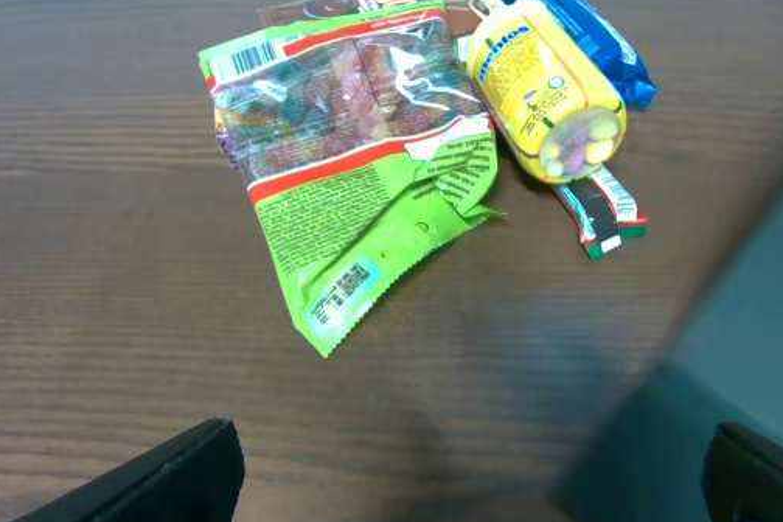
how far sideways is the blue packet from the tool tip
Answer in centimetres.
right by 7.8
Please estimate how far the blue packet lies ahead of the gripper tips along its pointing axis. Answer in centimetres. Number only.
28.2
